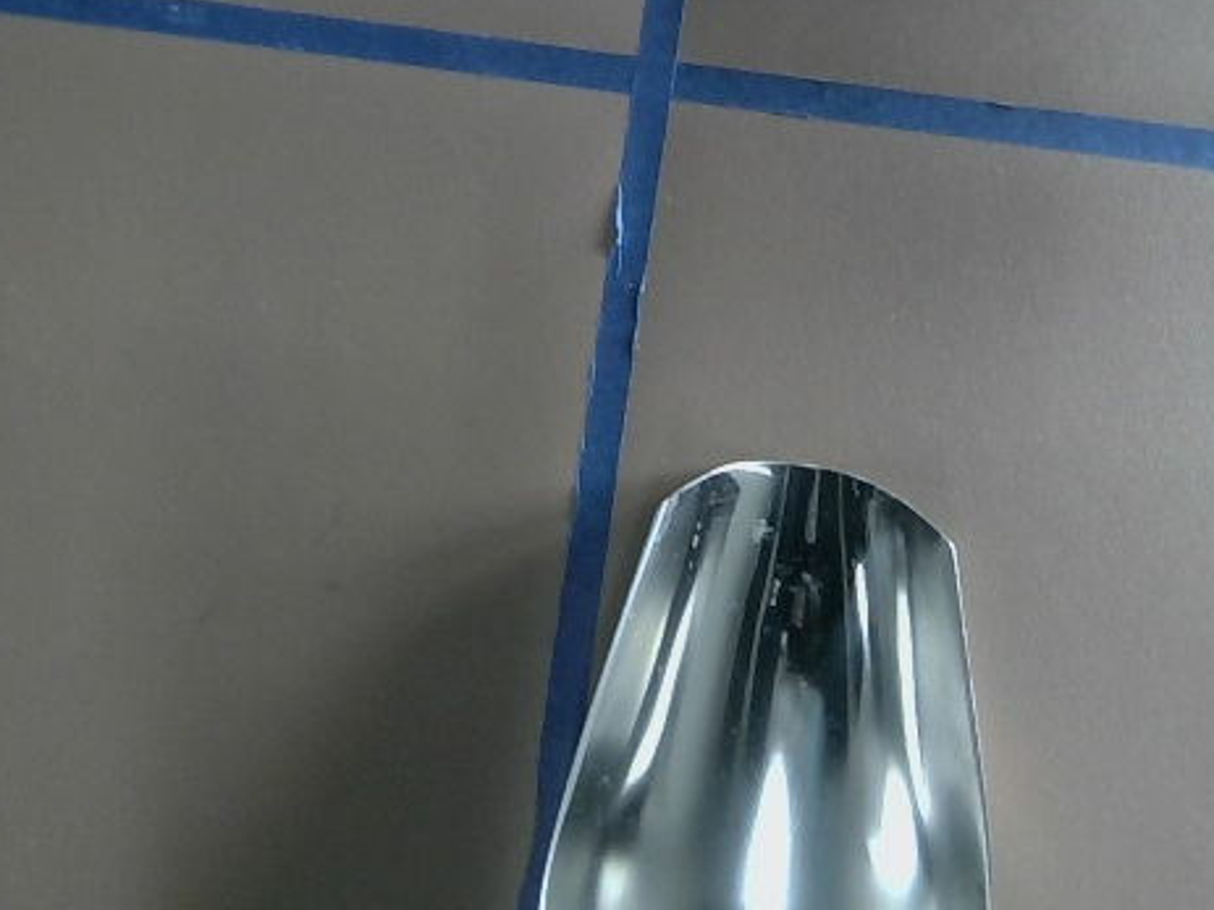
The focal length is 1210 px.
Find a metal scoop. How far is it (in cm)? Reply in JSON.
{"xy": [772, 769], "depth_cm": 27.5}
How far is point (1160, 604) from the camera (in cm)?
30.4
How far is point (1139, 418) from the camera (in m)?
0.305
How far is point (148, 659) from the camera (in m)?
0.302
